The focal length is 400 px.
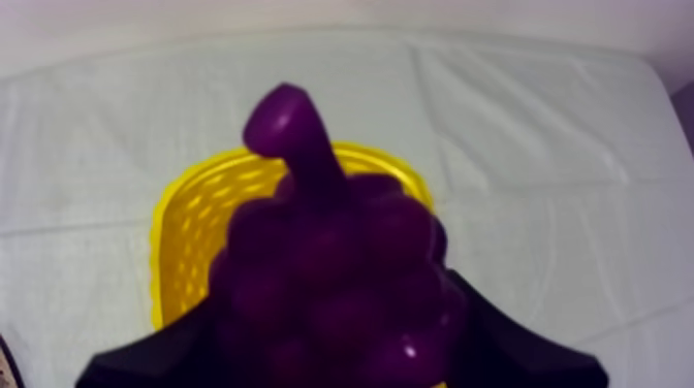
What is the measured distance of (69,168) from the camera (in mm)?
327

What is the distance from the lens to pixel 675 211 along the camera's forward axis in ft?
1.437

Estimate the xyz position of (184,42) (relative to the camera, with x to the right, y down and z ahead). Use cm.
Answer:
(-19.2, -16.9, 39.1)

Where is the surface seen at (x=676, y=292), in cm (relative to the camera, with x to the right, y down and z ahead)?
(42.2, 12.9, 39.6)

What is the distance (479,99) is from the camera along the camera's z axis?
428 mm

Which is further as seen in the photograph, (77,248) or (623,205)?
(623,205)

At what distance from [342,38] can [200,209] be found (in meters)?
0.265

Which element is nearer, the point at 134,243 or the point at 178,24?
the point at 134,243

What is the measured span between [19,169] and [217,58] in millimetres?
254

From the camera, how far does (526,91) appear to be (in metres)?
0.446

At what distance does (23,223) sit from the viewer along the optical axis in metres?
0.300

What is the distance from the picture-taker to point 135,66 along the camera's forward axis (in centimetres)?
37.3

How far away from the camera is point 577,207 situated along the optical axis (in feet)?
1.329

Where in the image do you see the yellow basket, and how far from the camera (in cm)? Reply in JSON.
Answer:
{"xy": [185, 243], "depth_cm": 24.2}

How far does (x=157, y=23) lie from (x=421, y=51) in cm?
29.9

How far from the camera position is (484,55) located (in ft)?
1.489

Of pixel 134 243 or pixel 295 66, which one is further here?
pixel 295 66

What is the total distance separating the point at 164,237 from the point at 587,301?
40.2 centimetres
